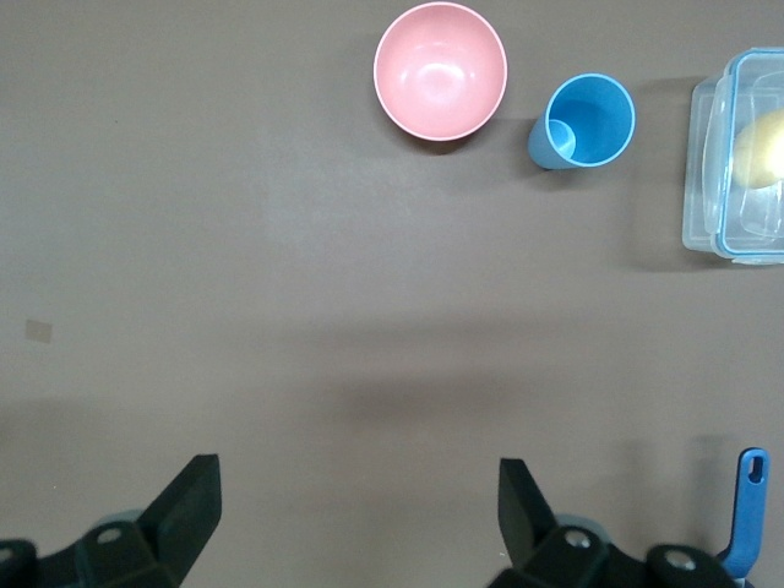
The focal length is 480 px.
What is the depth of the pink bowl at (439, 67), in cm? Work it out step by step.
Real size ≈ 13.6 cm
Edge pixels: (374, 71), (506, 71)
Size in pixels = 506 − 374 = 132 px
Distance = focal length × real size / size in pixels = 480 × 13.6 / 132 = 49.5 cm
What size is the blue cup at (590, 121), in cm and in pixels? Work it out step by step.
Real size ≈ 8.6 cm
Edge pixels: (538, 121), (635, 121)
Size in pixels = 635 − 538 = 97 px
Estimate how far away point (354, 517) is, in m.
0.584
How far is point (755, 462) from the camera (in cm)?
49.8
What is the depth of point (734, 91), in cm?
46.8
